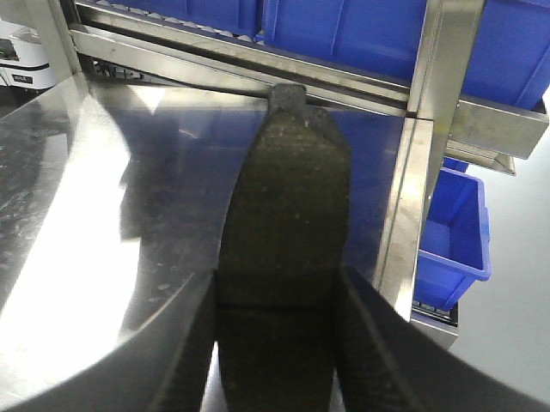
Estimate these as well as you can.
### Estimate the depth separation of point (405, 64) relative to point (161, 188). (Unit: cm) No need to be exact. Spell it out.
seventeen centimetres

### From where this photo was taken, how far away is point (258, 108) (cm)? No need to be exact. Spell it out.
sixty-six centimetres

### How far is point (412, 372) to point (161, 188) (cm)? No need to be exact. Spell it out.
forty-six centimetres

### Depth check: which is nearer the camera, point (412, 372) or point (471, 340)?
point (412, 372)

